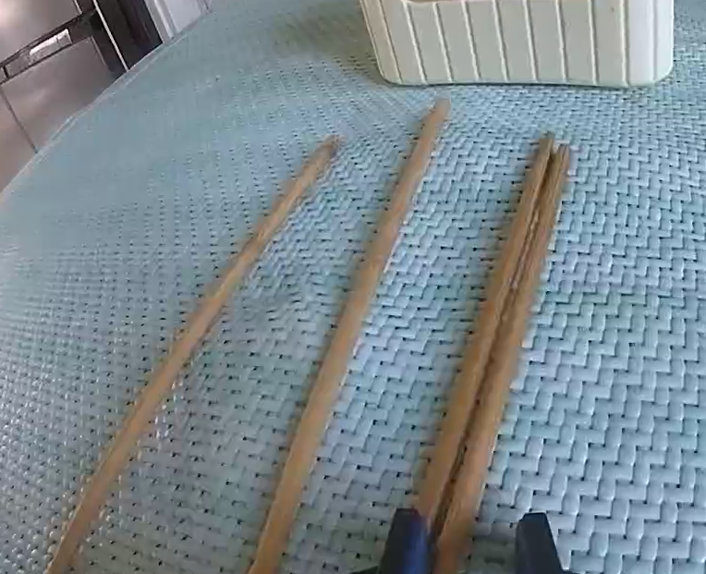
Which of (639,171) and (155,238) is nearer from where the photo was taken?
(639,171)

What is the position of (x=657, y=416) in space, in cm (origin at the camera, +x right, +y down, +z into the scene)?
(7.6, 3.1, 12.5)

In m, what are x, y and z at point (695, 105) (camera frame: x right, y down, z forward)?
(0.148, -0.089, 0.214)

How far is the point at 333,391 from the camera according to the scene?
161 mm

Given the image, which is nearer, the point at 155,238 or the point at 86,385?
the point at 86,385

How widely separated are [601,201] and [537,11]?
0.107m

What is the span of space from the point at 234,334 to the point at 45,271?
0.569 ft

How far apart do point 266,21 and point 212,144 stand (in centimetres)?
25.1

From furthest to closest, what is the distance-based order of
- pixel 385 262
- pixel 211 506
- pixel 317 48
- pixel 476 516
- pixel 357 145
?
pixel 317 48
pixel 357 145
pixel 385 262
pixel 211 506
pixel 476 516

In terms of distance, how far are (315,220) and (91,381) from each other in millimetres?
110

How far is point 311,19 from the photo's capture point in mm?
459

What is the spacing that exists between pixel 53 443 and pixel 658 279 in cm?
22.2

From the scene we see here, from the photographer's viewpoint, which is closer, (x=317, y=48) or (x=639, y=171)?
(x=639, y=171)

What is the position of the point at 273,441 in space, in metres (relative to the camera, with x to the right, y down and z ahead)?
(-0.024, 0.043, 0.157)

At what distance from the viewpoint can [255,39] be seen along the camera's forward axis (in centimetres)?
46.7

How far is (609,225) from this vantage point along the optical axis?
0.586 feet

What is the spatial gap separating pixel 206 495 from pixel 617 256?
0.147 metres

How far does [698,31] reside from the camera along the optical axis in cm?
27.7

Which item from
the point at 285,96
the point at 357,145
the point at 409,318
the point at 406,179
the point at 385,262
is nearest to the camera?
the point at 409,318

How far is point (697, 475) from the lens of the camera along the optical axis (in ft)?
0.362

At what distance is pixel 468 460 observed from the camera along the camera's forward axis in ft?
0.437

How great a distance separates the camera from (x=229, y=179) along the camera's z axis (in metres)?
0.282

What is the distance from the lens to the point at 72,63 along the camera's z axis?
95.1cm
